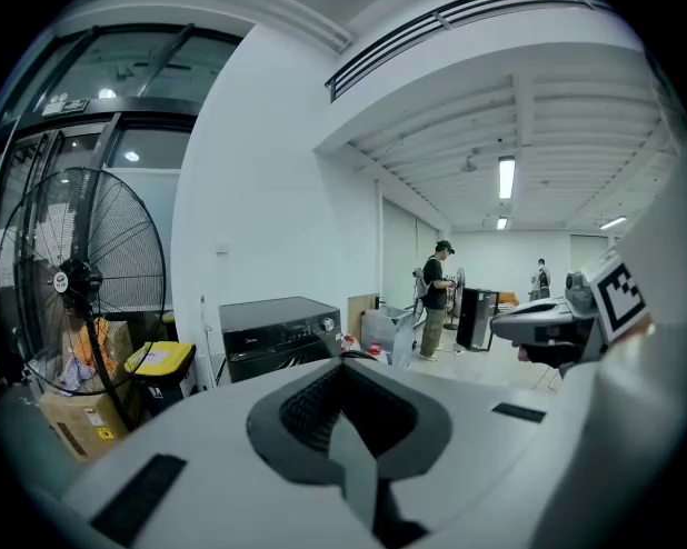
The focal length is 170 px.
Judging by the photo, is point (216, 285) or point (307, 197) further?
point (307, 197)

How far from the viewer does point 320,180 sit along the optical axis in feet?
5.54

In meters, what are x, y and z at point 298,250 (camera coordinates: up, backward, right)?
(0.229, -1.567, -0.430)

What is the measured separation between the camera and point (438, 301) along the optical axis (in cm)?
206.8

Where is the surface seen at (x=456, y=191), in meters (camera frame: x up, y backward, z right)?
(1.635, -2.794, 2.239)

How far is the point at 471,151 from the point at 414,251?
7.442 feet

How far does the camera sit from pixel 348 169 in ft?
6.43

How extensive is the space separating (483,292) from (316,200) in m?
2.84

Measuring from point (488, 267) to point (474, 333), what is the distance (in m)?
2.67

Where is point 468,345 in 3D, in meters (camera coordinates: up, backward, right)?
(-1.222, -2.424, 2.167)

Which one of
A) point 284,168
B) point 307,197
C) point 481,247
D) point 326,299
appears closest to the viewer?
point 284,168

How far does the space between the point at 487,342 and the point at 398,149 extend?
332.6 centimetres

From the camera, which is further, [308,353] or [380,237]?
[380,237]

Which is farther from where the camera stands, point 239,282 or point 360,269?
point 360,269

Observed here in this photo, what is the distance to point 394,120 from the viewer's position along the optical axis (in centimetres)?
137.4

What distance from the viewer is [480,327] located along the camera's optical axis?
233.5 cm

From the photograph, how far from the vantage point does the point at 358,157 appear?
1943 millimetres

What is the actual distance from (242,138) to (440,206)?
164.64 inches

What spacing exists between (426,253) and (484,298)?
2.04m

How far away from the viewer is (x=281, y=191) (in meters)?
1.41

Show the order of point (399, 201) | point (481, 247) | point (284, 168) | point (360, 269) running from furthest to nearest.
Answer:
point (481, 247) > point (399, 201) > point (360, 269) > point (284, 168)

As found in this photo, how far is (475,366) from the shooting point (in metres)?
1.88

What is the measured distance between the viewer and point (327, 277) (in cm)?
181.7
